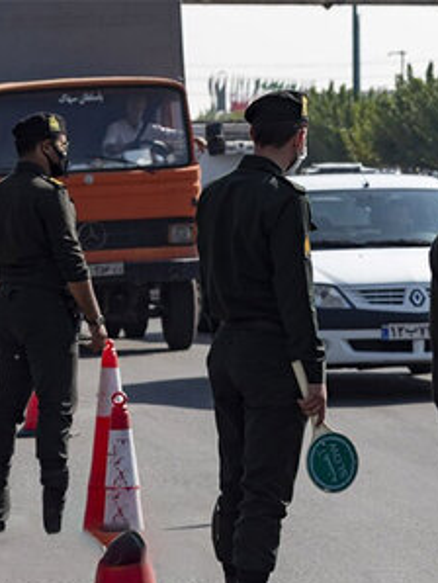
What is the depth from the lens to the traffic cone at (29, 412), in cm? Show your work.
Opposite edges: (35, 392), (21, 437)
True size parallel to the image plane ~ 31.8 cm
Size in the image = sqrt((35 - 21)**2 + (437 - 392)**2) = 47 px
Focal length ~ 2160 px
Distance = focal length * true size / size in the image = 2160 * 31.8 / 47 = 1461.4 cm
